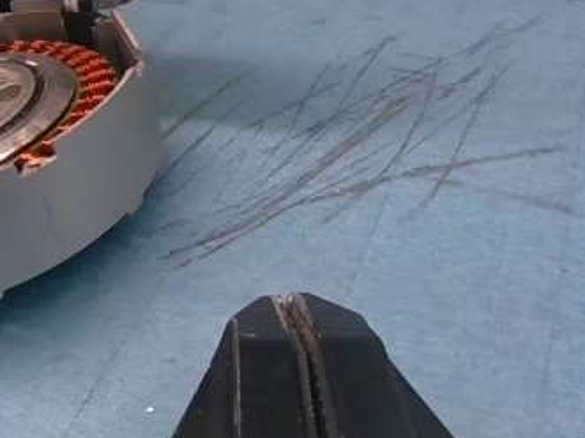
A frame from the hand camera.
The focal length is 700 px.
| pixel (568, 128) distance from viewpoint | 18 cm. |
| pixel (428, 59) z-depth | 21 cm. |
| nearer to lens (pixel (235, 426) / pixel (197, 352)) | Pixel (235, 426). |
